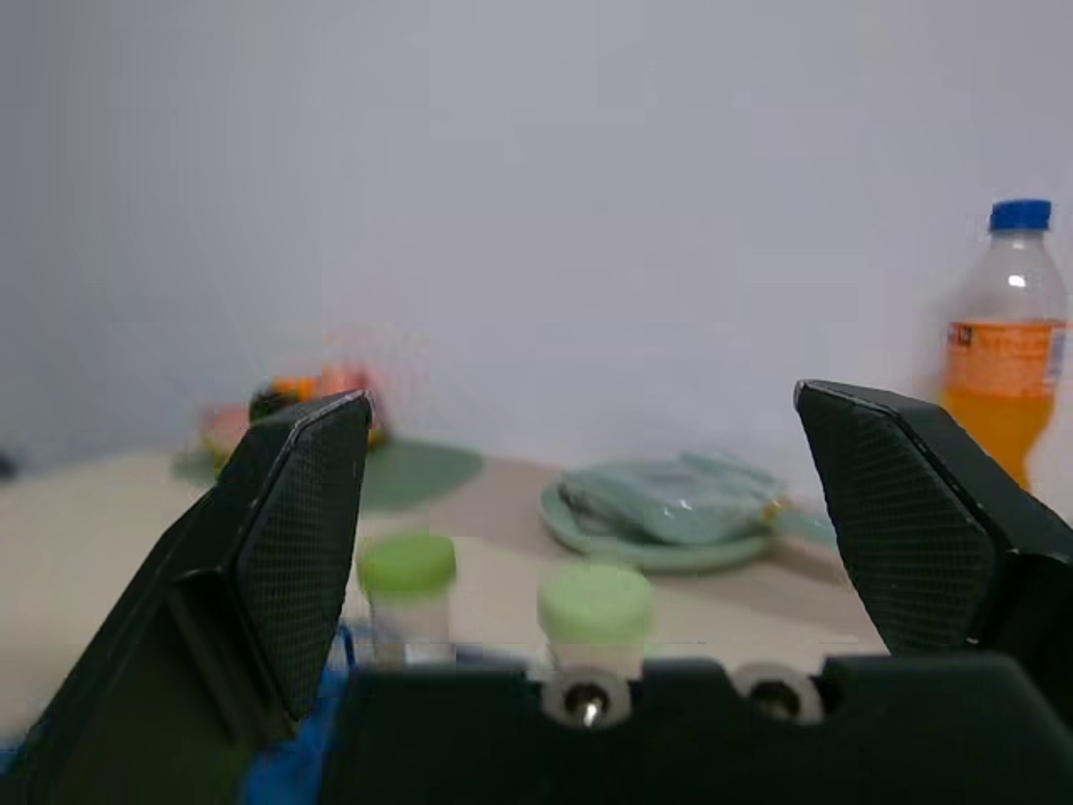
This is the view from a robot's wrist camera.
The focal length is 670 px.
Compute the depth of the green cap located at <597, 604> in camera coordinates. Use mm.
193 millimeters
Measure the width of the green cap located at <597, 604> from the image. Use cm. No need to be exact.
3 centimeters
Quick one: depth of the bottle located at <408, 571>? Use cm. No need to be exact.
22 centimeters
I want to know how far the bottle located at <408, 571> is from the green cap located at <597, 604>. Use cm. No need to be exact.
7 centimeters
